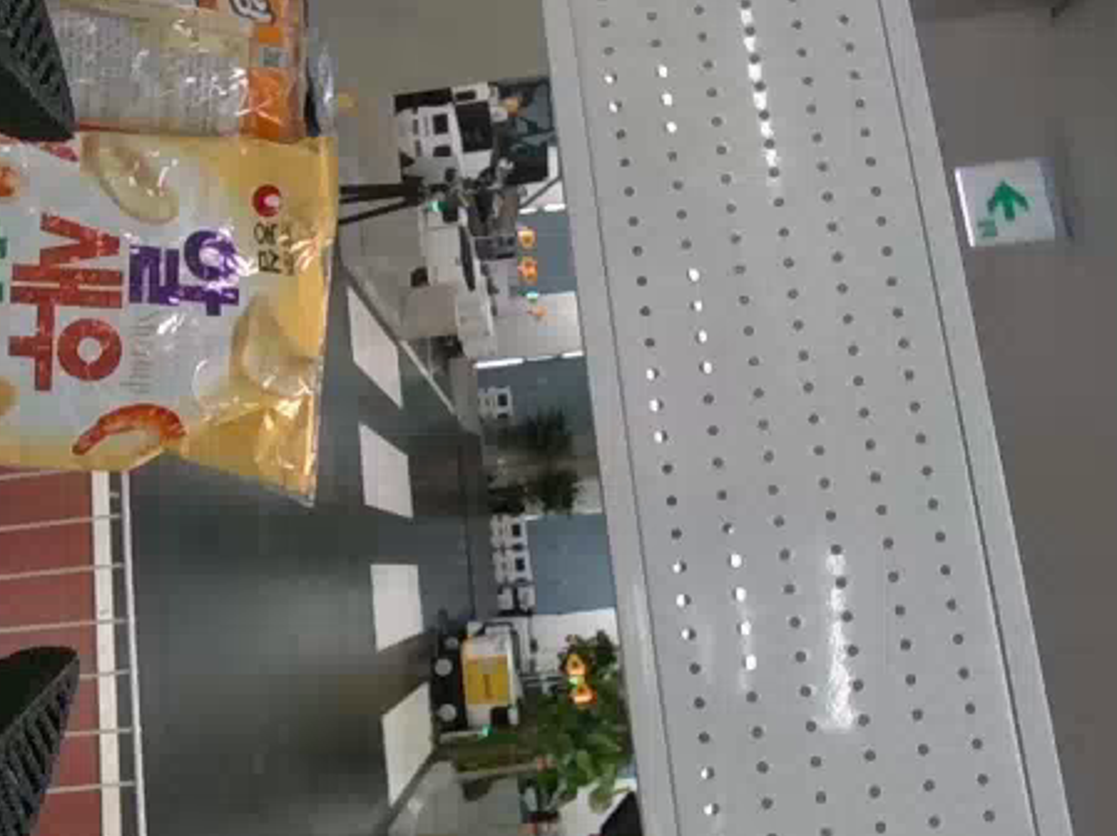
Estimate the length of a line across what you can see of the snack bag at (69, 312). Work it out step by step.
Actual size ≈ 15.8 cm
Endpoints: (60, 466), (80, 136)
Size in the image = √((80 − 60)² + (466 − 136)²) = 331 px
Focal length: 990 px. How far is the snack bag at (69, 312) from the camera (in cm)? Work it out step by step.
Depth = focal length × actual size / size in the image = 990 × 15.8 / 331 = 47.3 cm
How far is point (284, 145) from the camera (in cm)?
51.4
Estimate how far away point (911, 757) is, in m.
0.446
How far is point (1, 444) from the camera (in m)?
0.445
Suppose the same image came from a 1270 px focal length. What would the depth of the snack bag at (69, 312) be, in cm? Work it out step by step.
Depth = focal length × actual size / size in the image = 1270 × 15.8 / 331 = 60.6 cm
